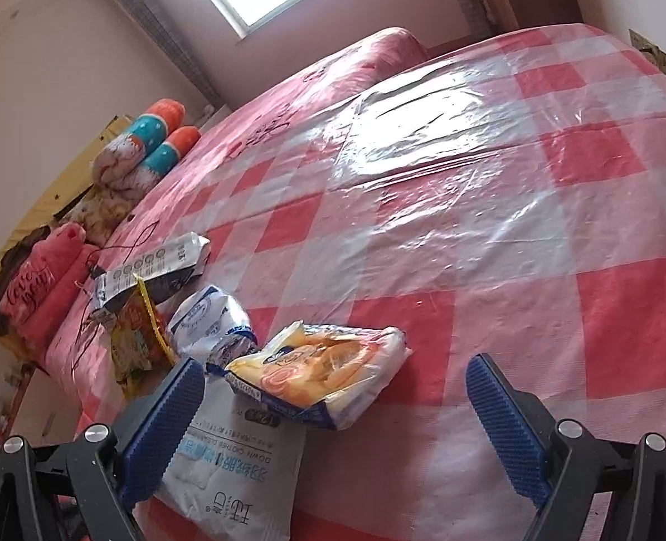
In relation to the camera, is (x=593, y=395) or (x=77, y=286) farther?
(x=77, y=286)

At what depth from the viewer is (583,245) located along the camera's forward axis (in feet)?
0.406

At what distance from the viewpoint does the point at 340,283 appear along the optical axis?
7.87 inches

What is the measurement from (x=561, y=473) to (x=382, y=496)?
0.261 feet

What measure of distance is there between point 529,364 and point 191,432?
16.4cm

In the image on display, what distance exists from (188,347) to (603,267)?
0.233m

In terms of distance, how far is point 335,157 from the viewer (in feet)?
1.010

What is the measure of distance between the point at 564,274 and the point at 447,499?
0.102 m

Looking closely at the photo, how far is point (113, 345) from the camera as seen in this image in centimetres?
25.4

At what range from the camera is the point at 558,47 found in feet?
0.742

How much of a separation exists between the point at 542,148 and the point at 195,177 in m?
1.179

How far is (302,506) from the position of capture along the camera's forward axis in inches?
4.87

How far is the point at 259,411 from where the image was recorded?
14.8 cm

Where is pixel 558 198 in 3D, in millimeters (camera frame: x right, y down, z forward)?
(115, -37, 146)

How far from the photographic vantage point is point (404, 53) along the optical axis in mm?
1131

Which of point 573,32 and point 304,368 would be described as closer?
point 304,368

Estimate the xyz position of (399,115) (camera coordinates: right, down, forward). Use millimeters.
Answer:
(61, -144, 294)

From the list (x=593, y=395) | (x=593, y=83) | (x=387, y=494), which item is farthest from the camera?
(x=593, y=83)

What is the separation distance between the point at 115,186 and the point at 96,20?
1863 mm

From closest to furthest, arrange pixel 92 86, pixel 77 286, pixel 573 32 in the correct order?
pixel 573 32 < pixel 77 286 < pixel 92 86

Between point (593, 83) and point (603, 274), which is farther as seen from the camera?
point (593, 83)

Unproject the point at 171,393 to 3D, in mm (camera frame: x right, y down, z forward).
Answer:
(-47, 36, 88)

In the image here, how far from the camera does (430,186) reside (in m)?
0.208
